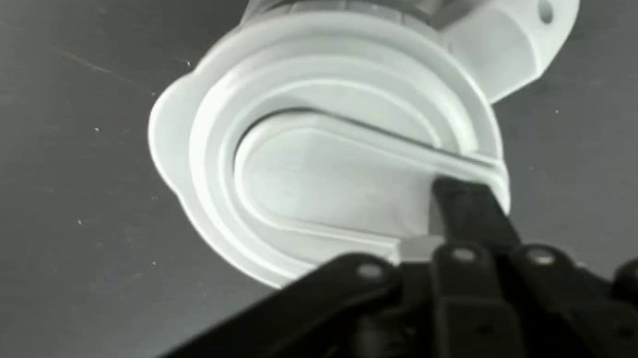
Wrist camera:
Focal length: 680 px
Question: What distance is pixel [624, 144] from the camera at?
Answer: 42 cm

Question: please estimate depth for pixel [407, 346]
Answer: 13 cm

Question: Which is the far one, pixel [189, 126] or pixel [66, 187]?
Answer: pixel [66, 187]

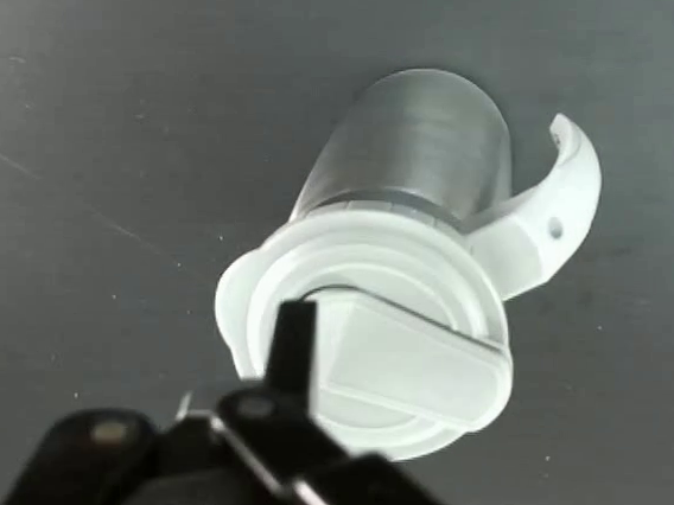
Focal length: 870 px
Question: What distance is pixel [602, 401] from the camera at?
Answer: 53 cm

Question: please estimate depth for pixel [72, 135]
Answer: 52 cm

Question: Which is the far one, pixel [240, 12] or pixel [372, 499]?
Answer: pixel [240, 12]

